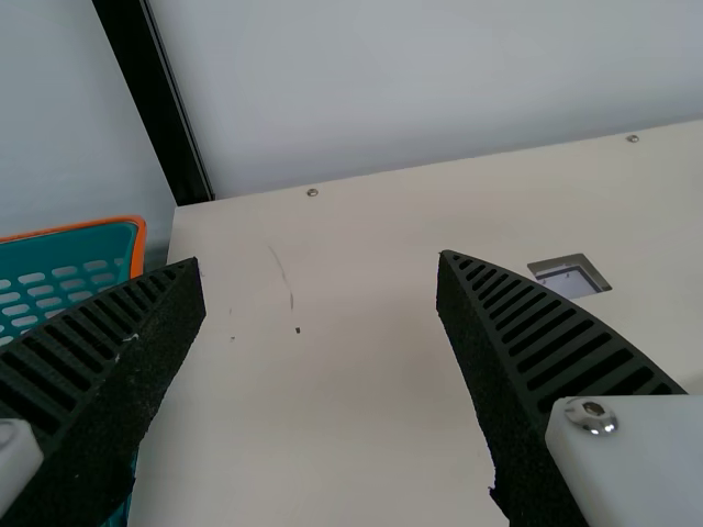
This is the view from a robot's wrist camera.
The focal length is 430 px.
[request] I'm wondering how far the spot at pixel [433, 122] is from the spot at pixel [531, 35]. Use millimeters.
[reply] I get 142 millimeters.
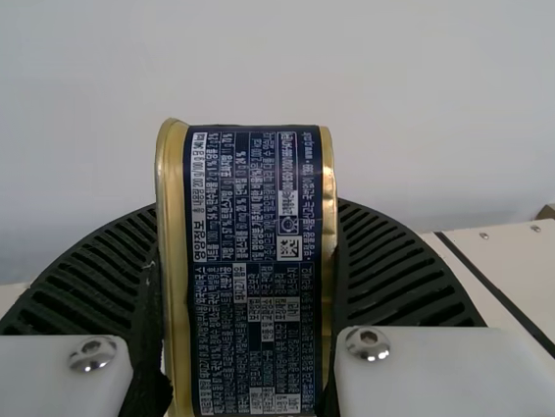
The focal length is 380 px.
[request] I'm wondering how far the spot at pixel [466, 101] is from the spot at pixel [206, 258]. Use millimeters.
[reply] I get 507 millimeters.
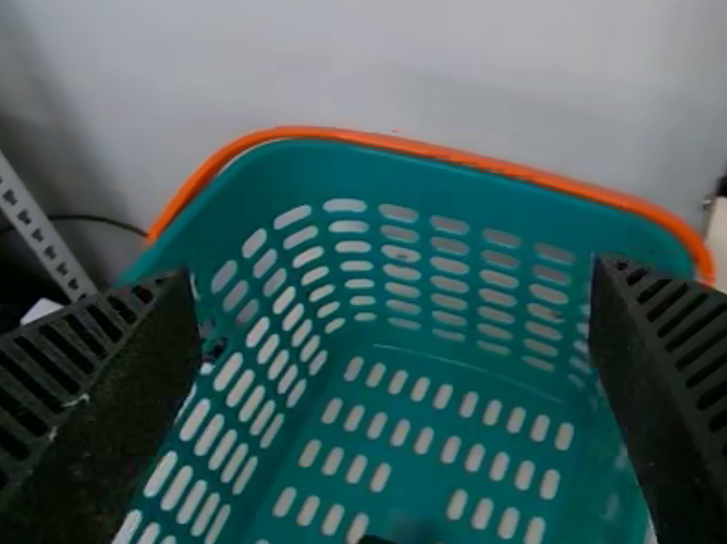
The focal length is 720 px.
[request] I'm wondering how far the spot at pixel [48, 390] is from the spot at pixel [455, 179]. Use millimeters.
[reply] I get 294 millimeters.
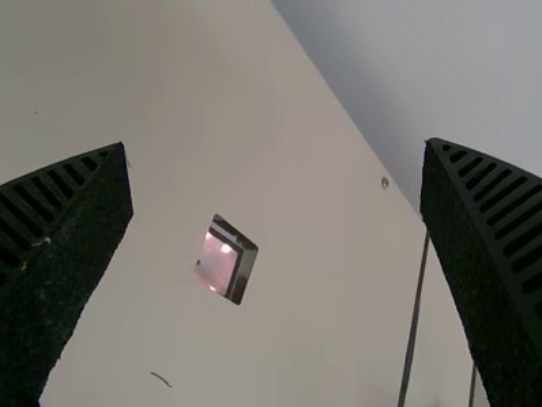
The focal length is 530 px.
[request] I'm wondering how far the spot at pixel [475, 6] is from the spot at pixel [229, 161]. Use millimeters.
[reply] I get 248 millimeters.
